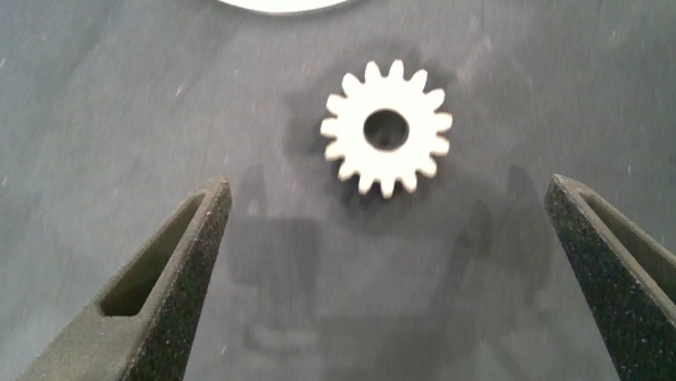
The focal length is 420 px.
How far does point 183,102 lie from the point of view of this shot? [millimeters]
163 mm.
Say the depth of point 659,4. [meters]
0.139 m.
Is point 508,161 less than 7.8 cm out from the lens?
No.
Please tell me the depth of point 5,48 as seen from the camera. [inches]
6.5 in.
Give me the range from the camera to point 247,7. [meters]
0.148 m.
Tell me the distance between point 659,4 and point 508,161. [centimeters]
7.0 cm.
